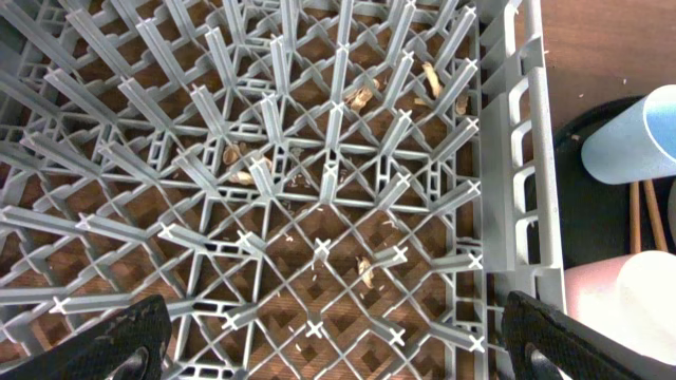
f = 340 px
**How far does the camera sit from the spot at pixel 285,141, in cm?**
33.2 centimeters

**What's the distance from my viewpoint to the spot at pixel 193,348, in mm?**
283 millimeters

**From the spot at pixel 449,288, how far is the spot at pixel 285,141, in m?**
0.204 meters

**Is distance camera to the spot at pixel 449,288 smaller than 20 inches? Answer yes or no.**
yes

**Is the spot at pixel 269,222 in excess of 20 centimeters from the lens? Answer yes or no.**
yes

